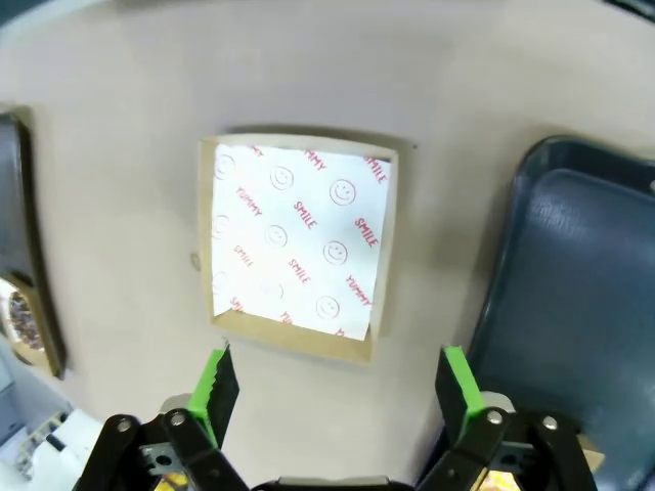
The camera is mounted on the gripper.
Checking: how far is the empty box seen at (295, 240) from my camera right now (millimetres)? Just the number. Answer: 266
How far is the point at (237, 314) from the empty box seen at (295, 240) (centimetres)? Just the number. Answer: 7.9
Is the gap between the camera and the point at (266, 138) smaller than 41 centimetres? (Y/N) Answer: Y
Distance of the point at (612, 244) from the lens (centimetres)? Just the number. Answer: 19.4
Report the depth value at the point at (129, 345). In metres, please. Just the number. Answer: 0.374
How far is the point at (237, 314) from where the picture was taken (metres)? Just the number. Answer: 0.289
